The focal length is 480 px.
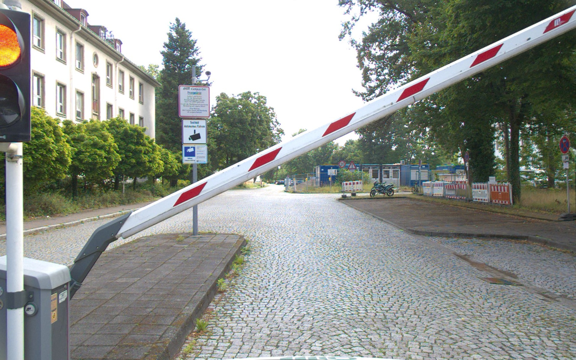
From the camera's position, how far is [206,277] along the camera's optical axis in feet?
22.6

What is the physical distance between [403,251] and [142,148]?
22.3 metres

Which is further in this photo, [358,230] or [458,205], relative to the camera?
[458,205]

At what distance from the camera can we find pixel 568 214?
16.8m

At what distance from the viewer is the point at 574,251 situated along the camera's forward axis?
36.0 feet

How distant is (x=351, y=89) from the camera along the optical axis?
45778 mm

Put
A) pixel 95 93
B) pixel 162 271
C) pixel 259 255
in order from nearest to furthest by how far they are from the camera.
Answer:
1. pixel 162 271
2. pixel 259 255
3. pixel 95 93

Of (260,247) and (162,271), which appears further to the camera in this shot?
(260,247)

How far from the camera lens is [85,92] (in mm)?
36834

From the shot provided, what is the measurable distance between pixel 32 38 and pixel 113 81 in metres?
43.6

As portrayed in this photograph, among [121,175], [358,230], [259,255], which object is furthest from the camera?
[121,175]

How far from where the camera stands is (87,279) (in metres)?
2.92

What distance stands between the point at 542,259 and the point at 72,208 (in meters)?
20.5

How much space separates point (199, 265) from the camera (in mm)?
7840

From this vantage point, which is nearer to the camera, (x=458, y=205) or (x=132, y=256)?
(x=132, y=256)

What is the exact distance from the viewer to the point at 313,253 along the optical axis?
1051 centimetres

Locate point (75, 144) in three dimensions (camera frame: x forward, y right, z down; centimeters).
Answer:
(2407, -1078, -154)

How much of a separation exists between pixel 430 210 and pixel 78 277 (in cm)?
2288

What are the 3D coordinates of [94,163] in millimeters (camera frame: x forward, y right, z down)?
(24601, -10069, -633)

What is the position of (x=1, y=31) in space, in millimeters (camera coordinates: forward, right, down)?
(2263, -1360, -647)

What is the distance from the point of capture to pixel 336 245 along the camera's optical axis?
11911 mm

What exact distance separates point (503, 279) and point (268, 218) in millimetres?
11983

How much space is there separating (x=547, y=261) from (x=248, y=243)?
646cm
